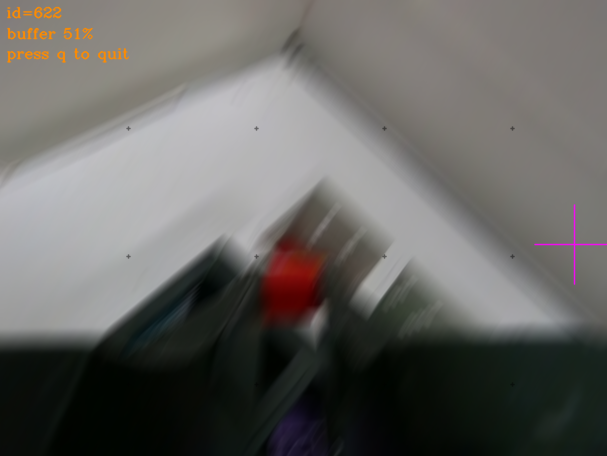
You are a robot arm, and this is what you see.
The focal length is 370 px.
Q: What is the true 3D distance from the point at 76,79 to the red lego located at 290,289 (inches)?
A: 13.4 inches
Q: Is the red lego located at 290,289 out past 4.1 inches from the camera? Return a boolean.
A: true
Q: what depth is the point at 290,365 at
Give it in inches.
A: 8.7 inches
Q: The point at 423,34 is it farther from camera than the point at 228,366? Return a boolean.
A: true
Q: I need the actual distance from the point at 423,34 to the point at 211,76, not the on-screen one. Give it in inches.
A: 11.1 inches
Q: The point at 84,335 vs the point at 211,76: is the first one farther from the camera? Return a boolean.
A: false
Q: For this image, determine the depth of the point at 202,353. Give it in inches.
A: 2.5 inches
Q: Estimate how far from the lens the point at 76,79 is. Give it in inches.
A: 13.7 inches
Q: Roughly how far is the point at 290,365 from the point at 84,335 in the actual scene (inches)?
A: 7.7 inches
